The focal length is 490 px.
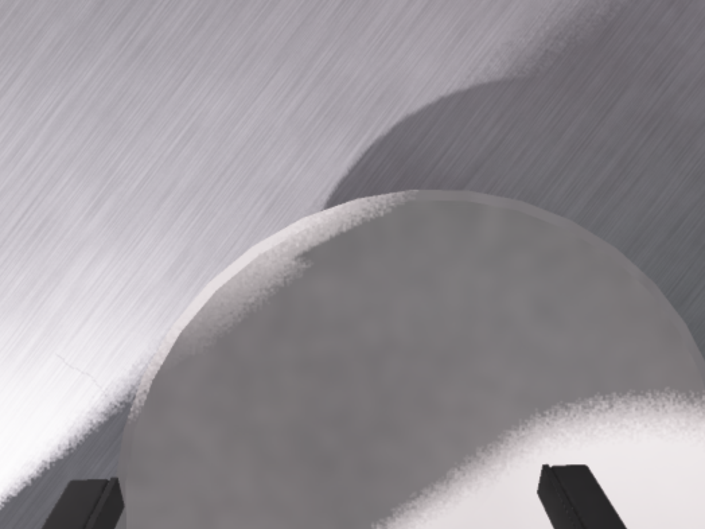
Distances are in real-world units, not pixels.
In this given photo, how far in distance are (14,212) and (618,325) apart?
216 millimetres

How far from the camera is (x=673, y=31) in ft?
0.616

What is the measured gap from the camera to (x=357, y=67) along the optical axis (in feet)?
0.593

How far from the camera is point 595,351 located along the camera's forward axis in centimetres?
17.4

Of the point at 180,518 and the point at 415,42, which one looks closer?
the point at 180,518

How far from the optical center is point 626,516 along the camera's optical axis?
17.6cm

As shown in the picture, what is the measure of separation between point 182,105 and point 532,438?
0.605 feet

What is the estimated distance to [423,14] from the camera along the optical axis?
7.11 inches

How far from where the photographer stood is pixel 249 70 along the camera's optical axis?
17.8 centimetres

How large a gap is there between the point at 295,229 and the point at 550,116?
115 millimetres

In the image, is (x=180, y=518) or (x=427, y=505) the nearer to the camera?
(x=180, y=518)

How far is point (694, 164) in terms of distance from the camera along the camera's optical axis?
0.193 metres

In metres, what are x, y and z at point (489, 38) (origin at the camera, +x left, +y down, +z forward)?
(-0.052, -0.086, 0.183)

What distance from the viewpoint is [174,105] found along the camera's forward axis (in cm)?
17.7

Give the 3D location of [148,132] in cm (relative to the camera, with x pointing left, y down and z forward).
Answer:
(7.5, -4.9, 17.8)

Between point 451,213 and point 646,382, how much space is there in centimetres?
9.1
